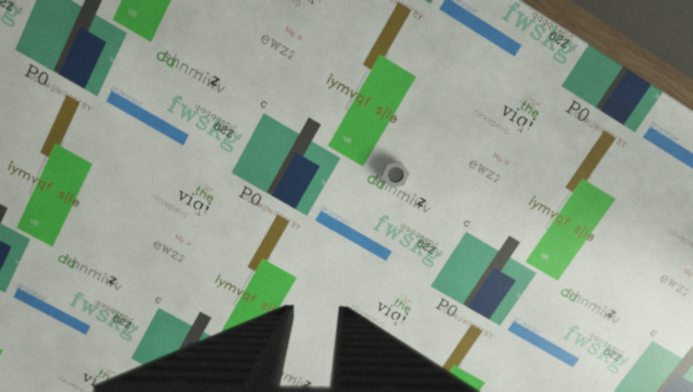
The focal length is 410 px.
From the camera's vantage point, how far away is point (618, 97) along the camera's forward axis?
329mm

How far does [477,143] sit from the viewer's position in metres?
0.337

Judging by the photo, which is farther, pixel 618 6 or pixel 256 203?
pixel 618 6

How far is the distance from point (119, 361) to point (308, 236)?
20.8cm

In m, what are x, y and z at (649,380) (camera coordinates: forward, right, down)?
(0.369, 0.272, 0.165)

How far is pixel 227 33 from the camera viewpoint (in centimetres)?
32.5

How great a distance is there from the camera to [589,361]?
36.7cm

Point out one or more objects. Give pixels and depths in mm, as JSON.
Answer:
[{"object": "nut", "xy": [403, 174], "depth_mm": 331}]

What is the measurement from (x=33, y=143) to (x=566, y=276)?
460mm

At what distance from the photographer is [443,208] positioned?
34.6cm

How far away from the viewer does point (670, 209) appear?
34.4 centimetres

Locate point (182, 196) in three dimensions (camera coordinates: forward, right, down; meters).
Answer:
(0.346, -0.137, 0.000)

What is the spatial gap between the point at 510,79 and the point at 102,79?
0.326 meters

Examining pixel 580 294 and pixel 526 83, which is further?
pixel 580 294

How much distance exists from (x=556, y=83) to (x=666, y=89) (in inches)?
34.67

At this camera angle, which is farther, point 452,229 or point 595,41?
point 595,41

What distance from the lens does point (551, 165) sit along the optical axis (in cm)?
33.9

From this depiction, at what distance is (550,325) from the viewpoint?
0.362 m
